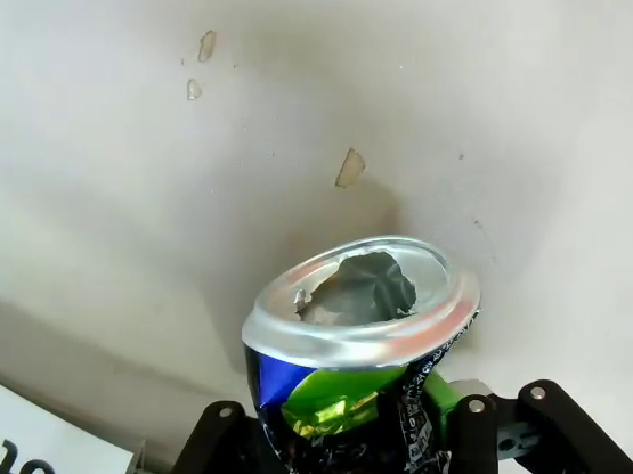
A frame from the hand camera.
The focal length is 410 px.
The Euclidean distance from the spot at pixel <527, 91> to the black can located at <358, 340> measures 9.4 centimeters.
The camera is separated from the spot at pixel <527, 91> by 11.5 centimeters.
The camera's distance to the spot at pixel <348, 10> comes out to 10.8 centimeters.
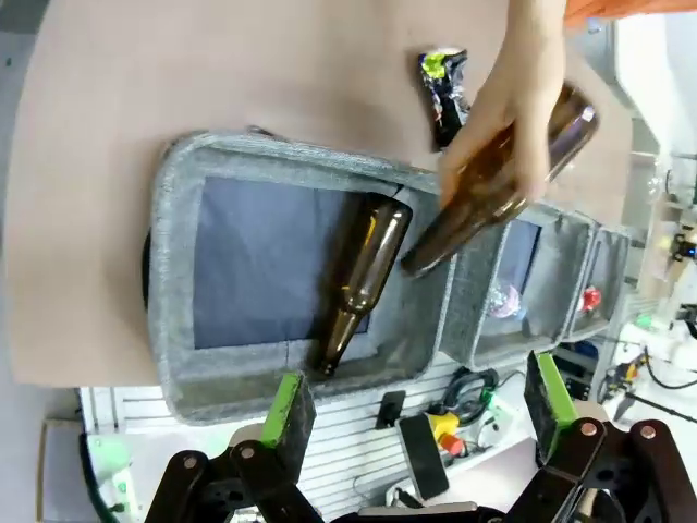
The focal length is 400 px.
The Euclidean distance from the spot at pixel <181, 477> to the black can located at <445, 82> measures 44.7 centimeters.
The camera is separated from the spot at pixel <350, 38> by 37.5 centimeters.
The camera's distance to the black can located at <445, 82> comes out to 41.0 centimeters.
